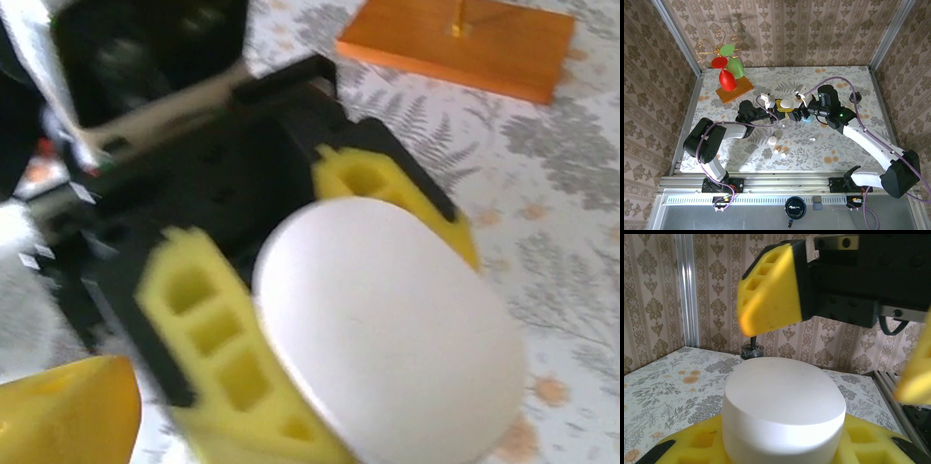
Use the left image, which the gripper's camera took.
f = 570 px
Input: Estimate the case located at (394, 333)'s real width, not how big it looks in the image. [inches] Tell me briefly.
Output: Side to side, the width of the case located at (394, 333) is about 1.6 in.
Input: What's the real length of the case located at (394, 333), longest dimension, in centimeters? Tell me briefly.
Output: Along its longest axis, the case located at (394, 333) measures 5.8 cm.
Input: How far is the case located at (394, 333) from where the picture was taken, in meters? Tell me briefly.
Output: Measured from the camera, the case located at (394, 333) is 0.106 m away.
